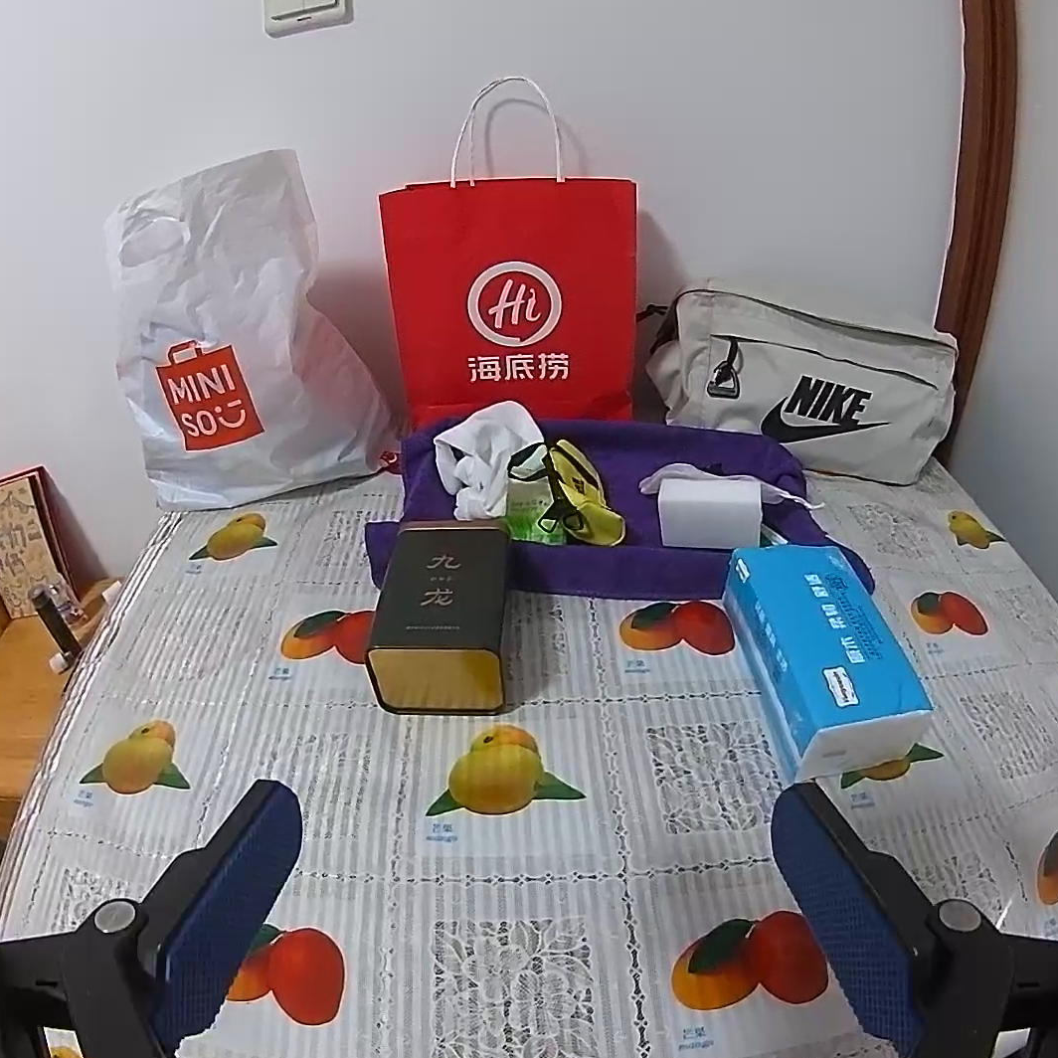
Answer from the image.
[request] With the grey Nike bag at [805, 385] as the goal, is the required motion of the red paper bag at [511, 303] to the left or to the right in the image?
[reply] Right
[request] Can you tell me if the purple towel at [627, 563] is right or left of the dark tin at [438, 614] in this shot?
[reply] Right
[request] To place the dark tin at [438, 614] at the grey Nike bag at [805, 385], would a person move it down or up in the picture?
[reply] Up
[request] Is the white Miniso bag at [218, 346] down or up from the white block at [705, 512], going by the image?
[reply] Up
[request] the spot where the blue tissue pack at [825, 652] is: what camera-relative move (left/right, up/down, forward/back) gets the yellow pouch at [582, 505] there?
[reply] Right: 138 millimeters, down: 104 millimeters, back: 112 millimeters
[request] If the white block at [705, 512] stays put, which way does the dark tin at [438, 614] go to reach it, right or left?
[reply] Right
